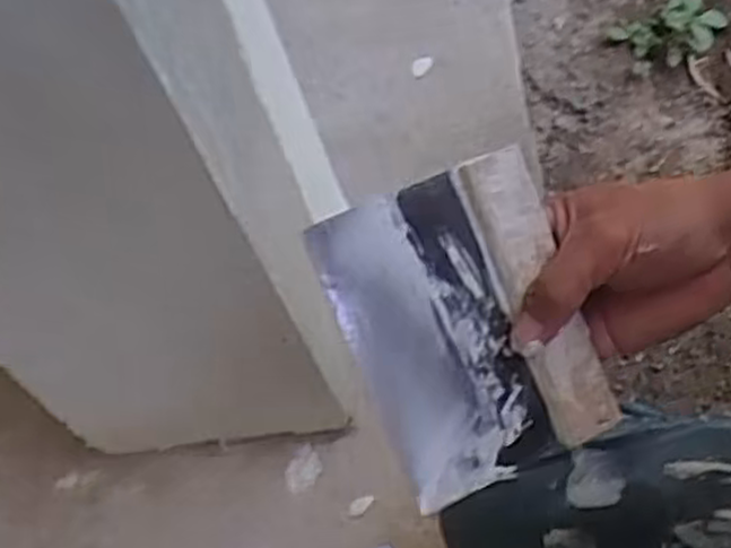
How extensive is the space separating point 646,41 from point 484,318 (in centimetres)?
98.6

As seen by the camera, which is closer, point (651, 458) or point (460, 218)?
point (460, 218)

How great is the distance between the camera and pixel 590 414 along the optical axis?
43.4 cm

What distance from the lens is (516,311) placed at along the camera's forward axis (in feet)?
1.394

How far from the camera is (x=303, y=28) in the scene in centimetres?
109.4

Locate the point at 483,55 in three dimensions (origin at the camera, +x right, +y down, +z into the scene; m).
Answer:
(0.139, -0.250, 1.041)

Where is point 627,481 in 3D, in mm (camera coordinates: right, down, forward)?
(164, 130, 538)

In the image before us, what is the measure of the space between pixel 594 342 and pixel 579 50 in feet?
3.219

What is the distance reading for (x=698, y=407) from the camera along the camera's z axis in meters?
0.984

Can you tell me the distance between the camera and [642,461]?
1.777 feet

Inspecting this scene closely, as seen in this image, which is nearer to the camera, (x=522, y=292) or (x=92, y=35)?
(x=522, y=292)

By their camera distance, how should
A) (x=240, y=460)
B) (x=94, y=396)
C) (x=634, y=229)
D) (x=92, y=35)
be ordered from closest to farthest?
(x=634, y=229) → (x=92, y=35) → (x=94, y=396) → (x=240, y=460)

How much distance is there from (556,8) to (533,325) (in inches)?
41.40

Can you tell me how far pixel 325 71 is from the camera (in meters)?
1.069

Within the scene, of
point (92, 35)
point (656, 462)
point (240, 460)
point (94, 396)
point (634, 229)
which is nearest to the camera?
point (634, 229)

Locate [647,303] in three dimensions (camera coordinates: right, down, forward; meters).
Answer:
(0.138, 0.014, 0.422)

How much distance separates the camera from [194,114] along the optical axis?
1.760ft

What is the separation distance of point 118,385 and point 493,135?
1.617 ft

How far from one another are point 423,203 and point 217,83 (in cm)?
21.6

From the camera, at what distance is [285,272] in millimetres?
640

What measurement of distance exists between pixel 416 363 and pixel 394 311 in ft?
0.088

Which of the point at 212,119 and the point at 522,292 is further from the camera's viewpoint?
the point at 212,119

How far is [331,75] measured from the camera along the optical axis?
1066 mm
